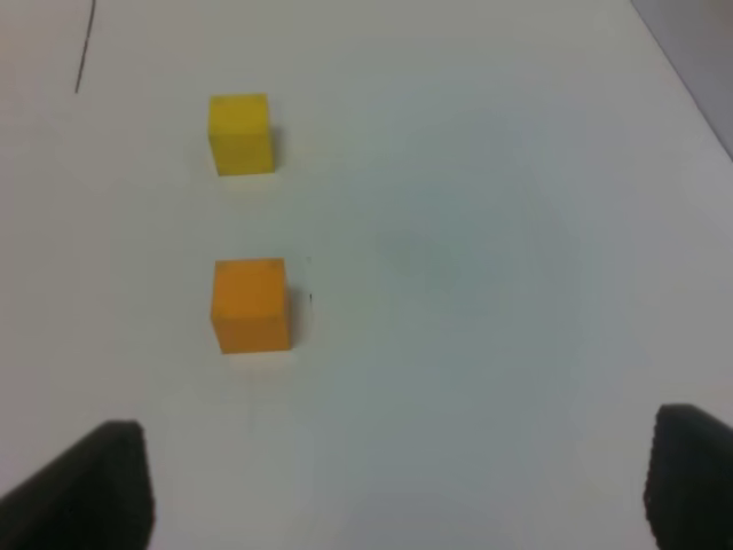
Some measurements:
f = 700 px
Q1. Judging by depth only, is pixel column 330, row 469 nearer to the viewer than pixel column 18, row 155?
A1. Yep.

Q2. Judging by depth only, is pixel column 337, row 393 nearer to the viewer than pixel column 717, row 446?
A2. Nope.

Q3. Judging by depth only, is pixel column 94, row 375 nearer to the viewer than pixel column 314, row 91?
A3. Yep.

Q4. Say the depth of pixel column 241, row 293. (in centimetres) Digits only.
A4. 39

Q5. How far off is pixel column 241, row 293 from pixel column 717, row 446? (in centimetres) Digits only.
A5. 31

